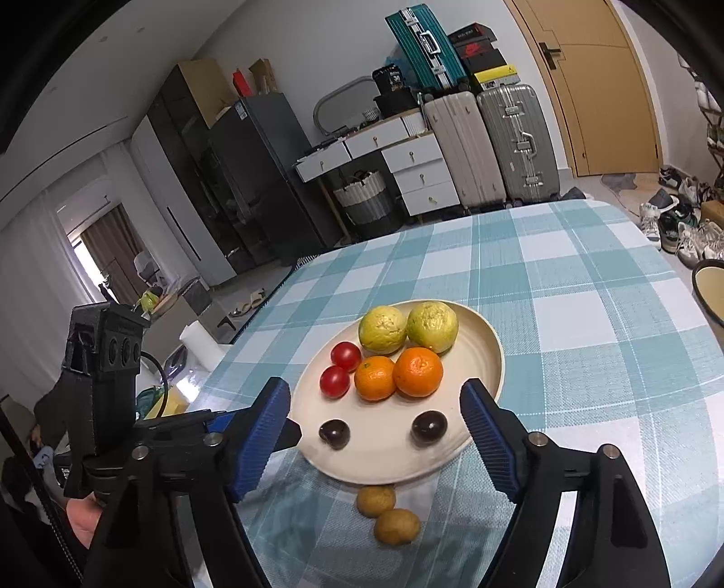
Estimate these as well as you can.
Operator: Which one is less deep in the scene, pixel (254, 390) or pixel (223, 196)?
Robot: pixel (254, 390)
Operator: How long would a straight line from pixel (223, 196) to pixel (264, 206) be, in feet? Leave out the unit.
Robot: 1.9
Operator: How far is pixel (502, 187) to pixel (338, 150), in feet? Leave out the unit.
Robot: 3.4
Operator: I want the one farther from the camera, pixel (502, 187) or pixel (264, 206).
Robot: pixel (264, 206)
